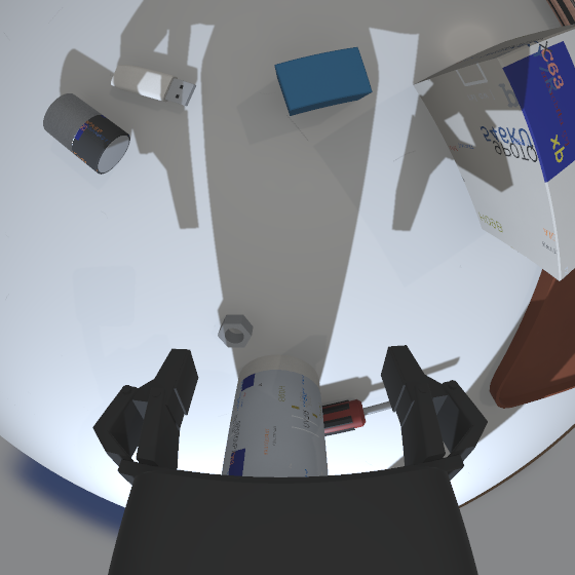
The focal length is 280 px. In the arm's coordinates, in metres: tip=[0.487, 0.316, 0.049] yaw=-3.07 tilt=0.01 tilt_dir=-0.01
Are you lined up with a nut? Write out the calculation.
Nut: at (233, 337)
Spot straight below the gripper: (289, 311)
Offset right in the picture ~ -0.037 m
Offset up in the picture ~ -0.017 m
Picture right, in the arm's axes = (cos(yaw), sin(yaw)) = (cos(-3.07), sin(-3.07)) = (-0.997, -0.072)
Picture up, in the arm's axes = (-sin(yaw), cos(yaw)) = (0.072, -0.997)
Move = offset right * picture right + offset up * picture up = -0.037 * (-0.997, -0.072) + (-0.017) * (0.072, -0.997) = (0.036, 0.020) m
Goal = tip + move = (0.487, 0.316) + (0.036, 0.020) = (0.523, 0.336) m
Distance to move = sqrt(0.036**2 + 0.020**2) = 0.041 m
Lined up (within 0.02 m)? 0.041 >= 0.02, so no
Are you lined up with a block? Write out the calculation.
Block: at (322, 80)
Spot straight below the gripper: (289, 311)
Offset right in the picture ~ 0.015 m
Offset up in the picture ~ 0.127 m
Picture right, in the arm's axes = (cos(yaw), sin(yaw)) = (cos(-3.07), sin(-3.07)) = (-0.997, -0.072)
Picture up, in the arm's axes = (-sin(yaw), cos(yaw)) = (0.072, -0.997)
Move = offset right * picture right + offset up * picture up = 0.015 * (-0.997, -0.072) + 0.127 * (0.072, -0.997) = (-0.006, -0.128) m
Goal = tip + move = (0.487, 0.316) + (-0.006, -0.128) = (0.481, 0.188) m
Distance to move = sqrt((-0.006)**2 + (-0.128)**2) = 0.128 m
Lined up (within 0.02 m)? 0.128 >= 0.02, so no
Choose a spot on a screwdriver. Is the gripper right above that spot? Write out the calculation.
Screwdriver: at (348, 415)
Spot straight below the gripper: (289, 311)
Offset right in the picture ~ 0.045 m
Offset up in the picture ~ -0.085 m
Picture right, in the arm's axes = (cos(yaw), sin(yaw)) = (cos(-3.07), sin(-3.07)) = (-0.997, -0.072)
Picture up, in the arm's axes = (-sin(yaw), cos(yaw)) = (0.072, -0.997)
Move = offset right * picture right + offset up * picture up = 0.045 * (-0.997, -0.072) + (-0.085) * (0.072, -0.997) = (-0.051, 0.082) m
Goal = tip + move = (0.487, 0.316) + (-0.051, 0.082) = (0.436, 0.398) m
Distance to move = sqrt((-0.051)**2 + 0.082**2) = 0.097 m
Lined up (within 0.02 m)? 0.097 >= 0.02, so no
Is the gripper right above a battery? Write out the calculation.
Battery: at (86, 132)
Spot straight below the gripper: (289, 311)
Offset right in the picture ~ -0.098 m
Offset up in the picture ~ 0.119 m
Picture right, in the arm's axes = (cos(yaw), sin(yaw)) = (cos(-3.07), sin(-3.07)) = (-0.997, -0.072)
Picture up, in the arm's axes = (-sin(yaw), cos(yaw)) = (0.072, -0.997)
Move = offset right * picture right + offset up * picture up = -0.098 * (-0.997, -0.072) + 0.119 * (0.072, -0.997) = (0.106, -0.112) m
Goal = tip + move = (0.487, 0.316) + (0.106, -0.112) = (0.593, 0.204) m
Distance to move = sqrt(0.106**2 + (-0.112)**2) = 0.154 m
Lined up (within 0.02 m)? 0.154 >= 0.02, so no
